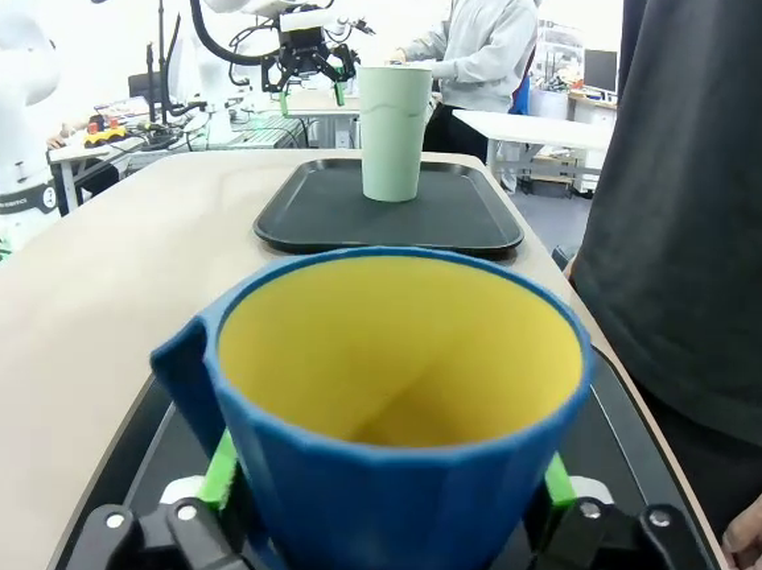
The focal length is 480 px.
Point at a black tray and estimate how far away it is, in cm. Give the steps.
Pixel: (320, 210)
Opposite edges: (267, 204), (510, 211)
Span in the image = √((510 - 267)² + (211 - 204)²) = 243 px
Real span ≈ 27.5 cm
Distance from the camera = focal length × real span / span in the image = 480 × 27.5 / 243 = 54.3 cm
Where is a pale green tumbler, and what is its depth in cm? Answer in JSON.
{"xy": [394, 91], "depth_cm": 48.7}
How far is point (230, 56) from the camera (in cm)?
75.9
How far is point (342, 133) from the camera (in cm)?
163.9
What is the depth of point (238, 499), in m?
0.105
